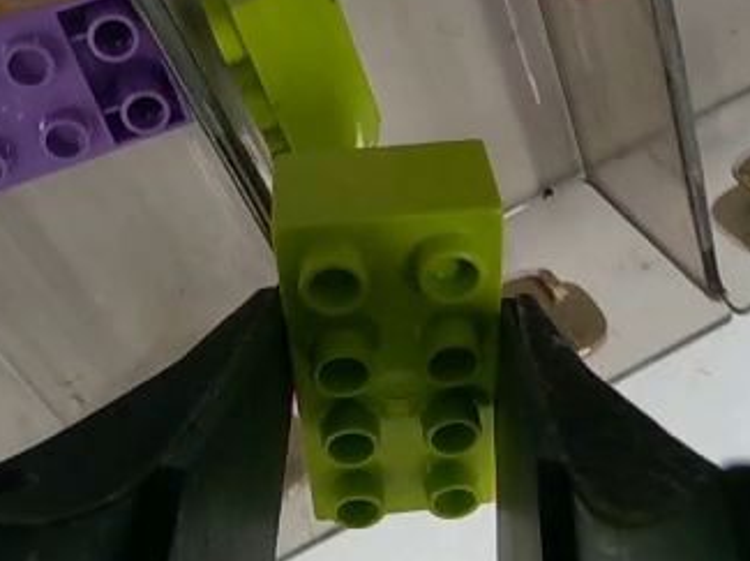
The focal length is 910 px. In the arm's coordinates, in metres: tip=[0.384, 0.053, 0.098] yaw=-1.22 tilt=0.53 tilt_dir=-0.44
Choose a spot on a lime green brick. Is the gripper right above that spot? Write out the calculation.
Lime green brick: at (388, 252)
Where the gripper would land: (384, 313)
Gap right in the image ≈ -0.004 m
Gap up in the image ≈ 0.021 m
Image right, in the arm's axes = (cos(yaw), sin(yaw)) = (cos(-1.22), sin(-1.22)) = (0.344, -0.939)
Image up, in the arm's axes = (-sin(yaw), cos(yaw)) = (0.939, 0.344)
Move = gap right × image right + gap up × image up = -0.004 × (0.344, -0.939) + 0.021 × (0.939, 0.344) = (0.018, 0.011) m
Target = tip + move = (0.384, 0.053) + (0.018, 0.011) = (0.402, 0.064) m
Length of the move = √(0.018² + 0.011²) = 0.021 m
Lined up (within 0.02 m)? 0.021 ≥ 0.02, so no
